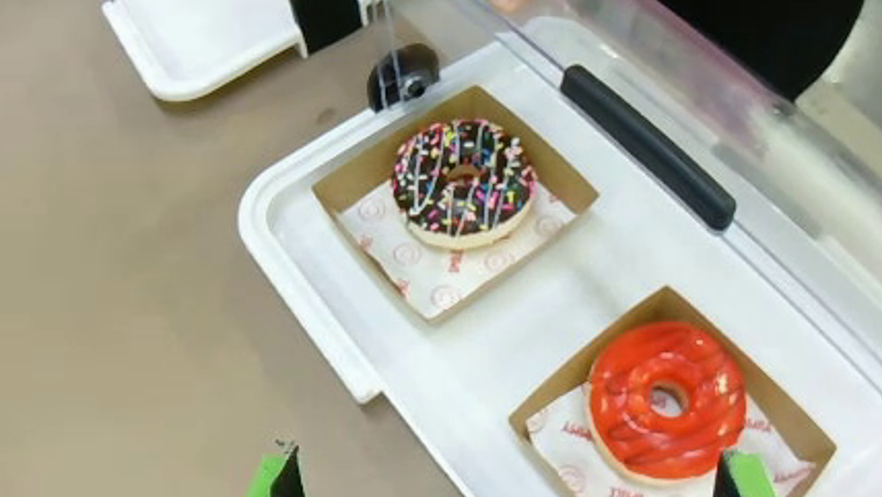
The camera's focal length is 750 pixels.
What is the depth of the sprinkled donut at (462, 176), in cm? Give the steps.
Real size: about 9.1 cm
Opposite edges: (392, 184), (534, 184)
Size in pixels = 534 - 392 = 142 px
Depth = focal length * real size / size in pixels = 750 * 9.1 / 142 = 48.1 cm
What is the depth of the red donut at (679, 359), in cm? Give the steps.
Real size: about 9.1 cm
Opposite edges: (668, 322), (668, 481)
Size in pixels = 481 - 322 = 159 px
Depth = focal length * real size / size in pixels = 750 * 9.1 / 159 = 42.9 cm
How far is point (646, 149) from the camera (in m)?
0.288
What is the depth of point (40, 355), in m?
0.458
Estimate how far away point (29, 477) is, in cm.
41.4
